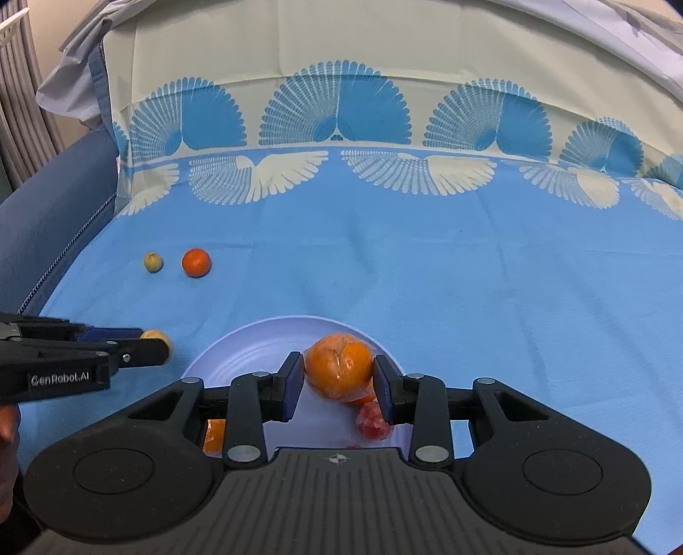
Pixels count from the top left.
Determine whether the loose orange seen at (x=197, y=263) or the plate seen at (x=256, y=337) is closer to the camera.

The closer one is the plate.

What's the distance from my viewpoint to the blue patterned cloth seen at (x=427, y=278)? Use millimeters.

Looks like 335 millimeters.

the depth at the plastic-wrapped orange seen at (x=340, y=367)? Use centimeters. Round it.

Approximately 14 centimeters.

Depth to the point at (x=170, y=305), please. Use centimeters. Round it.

Its depth is about 35 centimeters.

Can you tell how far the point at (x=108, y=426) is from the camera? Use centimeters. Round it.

Approximately 6 centimeters.

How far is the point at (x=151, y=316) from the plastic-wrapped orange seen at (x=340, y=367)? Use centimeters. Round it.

Close to 30 centimeters.

